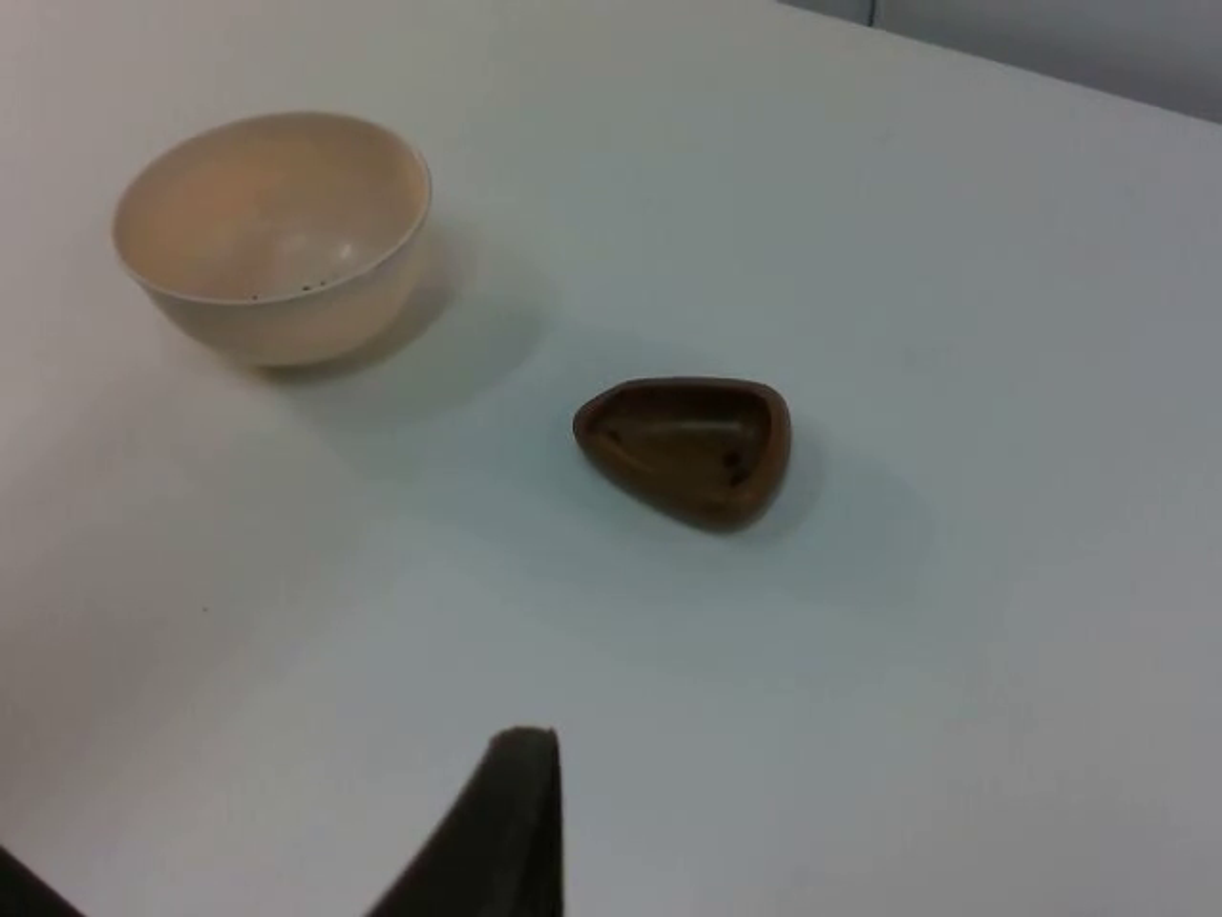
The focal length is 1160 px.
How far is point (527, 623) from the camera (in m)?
0.46
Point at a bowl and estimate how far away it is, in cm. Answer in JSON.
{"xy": [270, 234], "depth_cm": 59.6}
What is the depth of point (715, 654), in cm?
44.5
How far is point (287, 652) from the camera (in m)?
0.45
